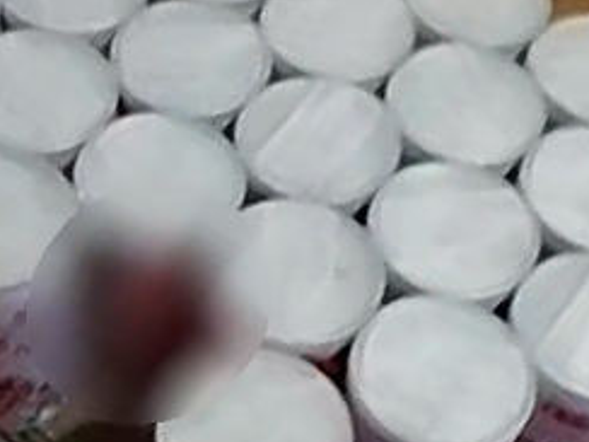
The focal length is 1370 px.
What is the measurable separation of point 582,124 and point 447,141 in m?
0.057

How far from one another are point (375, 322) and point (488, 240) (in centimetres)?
6.0

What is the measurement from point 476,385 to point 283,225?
95 mm

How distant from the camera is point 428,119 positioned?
1.811 ft

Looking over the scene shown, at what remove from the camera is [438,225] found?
0.519 m

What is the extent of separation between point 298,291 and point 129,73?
0.119 m

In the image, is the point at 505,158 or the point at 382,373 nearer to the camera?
the point at 382,373

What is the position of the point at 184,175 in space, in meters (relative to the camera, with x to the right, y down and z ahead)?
(-0.042, -0.017, 0.521)

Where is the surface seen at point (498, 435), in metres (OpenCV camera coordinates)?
(0.070, 0.074, 0.472)

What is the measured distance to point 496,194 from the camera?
53.1 centimetres

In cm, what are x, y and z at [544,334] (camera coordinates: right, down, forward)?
(9.0, 4.1, 49.6)

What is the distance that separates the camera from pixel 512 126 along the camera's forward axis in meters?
0.553

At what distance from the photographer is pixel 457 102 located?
0.558 metres

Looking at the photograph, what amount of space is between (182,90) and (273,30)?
0.053 meters

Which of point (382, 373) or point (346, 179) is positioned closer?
point (382, 373)

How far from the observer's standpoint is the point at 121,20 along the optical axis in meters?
0.563

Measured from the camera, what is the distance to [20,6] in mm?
561

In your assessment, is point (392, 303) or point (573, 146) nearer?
point (392, 303)

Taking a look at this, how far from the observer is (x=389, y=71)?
0.568 meters

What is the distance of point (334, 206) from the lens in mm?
520
